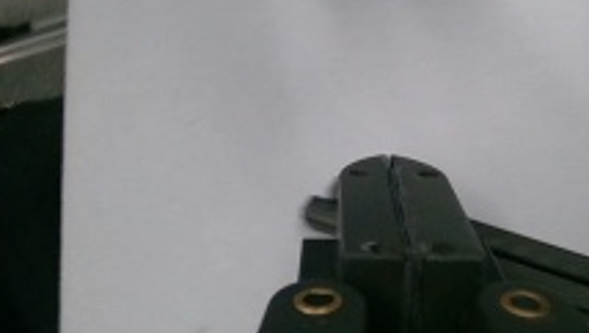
**What's the range from the camera to the surface at (6,130)?
(A) 0.270 metres
(B) 0.162 metres**
(A) 0.270 metres

**Please compare the surface at (100,23) and the surface at (472,6) and say which is nearer to the camera.
(A) the surface at (472,6)
(B) the surface at (100,23)**
(A) the surface at (472,6)

**How far back from the lens is the surface at (535,59)?
(A) 0.236 metres
(B) 0.386 metres
(C) 0.145 metres**
(C) 0.145 metres

**If you measured straight from the surface at (527,125) to the surface at (535,59) with a ruler, what would you get?**
0.020 metres

**camera to the surface at (527,125) distance pls
(A) 0.298 metres
(B) 0.653 metres
(C) 1.431 metres
(D) 0.136 metres**
(D) 0.136 metres

**The surface at (177,251) is less than 0.2 metres from camera, true?
(A) No
(B) Yes**
(B) Yes

